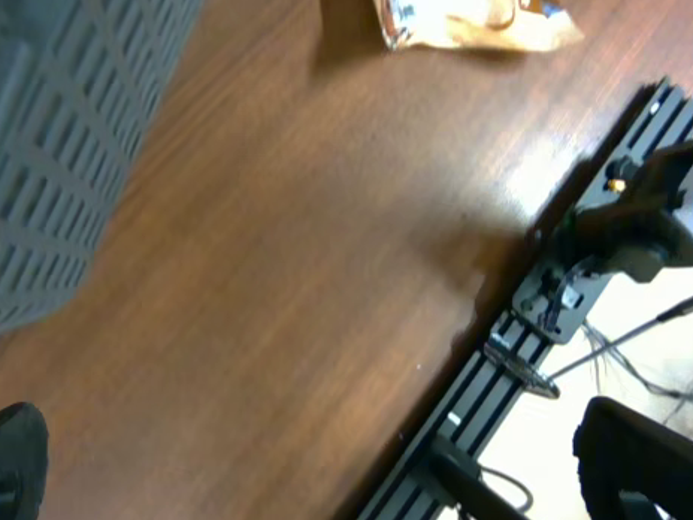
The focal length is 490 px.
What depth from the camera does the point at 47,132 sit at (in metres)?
0.209

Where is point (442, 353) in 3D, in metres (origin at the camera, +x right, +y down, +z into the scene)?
(0.090, 0.087, 0.457)

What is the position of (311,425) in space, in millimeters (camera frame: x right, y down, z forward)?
(-31, 147, 430)

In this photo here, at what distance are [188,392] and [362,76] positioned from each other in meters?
0.331

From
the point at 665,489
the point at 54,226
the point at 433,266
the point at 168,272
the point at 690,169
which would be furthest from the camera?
the point at 433,266

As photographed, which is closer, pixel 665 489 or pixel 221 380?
pixel 665 489

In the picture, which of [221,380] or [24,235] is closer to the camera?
[24,235]

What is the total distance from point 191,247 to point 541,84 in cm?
38.4

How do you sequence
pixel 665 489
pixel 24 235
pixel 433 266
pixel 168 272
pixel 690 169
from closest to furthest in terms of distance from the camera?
1. pixel 665 489
2. pixel 24 235
3. pixel 690 169
4. pixel 168 272
5. pixel 433 266

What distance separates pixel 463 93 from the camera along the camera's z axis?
48.3 cm

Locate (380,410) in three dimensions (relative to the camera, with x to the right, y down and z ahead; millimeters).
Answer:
(30, 136, 442)

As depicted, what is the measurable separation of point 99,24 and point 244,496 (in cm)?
37.1

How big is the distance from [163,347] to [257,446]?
0.118 m

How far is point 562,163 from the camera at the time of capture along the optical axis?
495 millimetres

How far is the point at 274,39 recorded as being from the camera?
45.5 centimetres

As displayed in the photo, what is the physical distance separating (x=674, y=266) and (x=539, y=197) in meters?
0.157

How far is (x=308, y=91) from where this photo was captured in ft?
1.497

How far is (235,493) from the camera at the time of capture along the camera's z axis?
41.4 cm

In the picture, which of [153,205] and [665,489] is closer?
[665,489]

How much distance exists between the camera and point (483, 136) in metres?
0.483

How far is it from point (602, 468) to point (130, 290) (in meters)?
0.401

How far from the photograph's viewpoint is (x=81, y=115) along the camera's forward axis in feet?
0.783

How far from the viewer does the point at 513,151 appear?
19.17 inches
